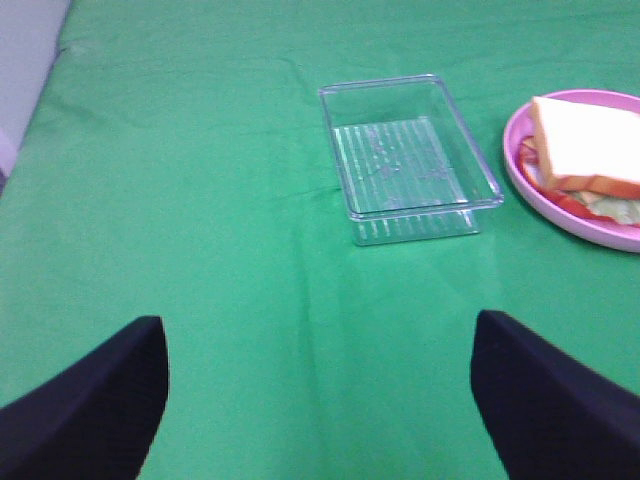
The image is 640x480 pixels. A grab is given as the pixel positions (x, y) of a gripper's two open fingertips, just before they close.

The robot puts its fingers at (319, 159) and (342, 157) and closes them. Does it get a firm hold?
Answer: Yes

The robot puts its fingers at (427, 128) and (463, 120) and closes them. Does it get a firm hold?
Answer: Yes

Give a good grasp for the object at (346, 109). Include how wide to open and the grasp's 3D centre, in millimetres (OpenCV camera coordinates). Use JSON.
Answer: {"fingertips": [[427, 138], [473, 129]], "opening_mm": 52, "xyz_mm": [138, -88, 518]}

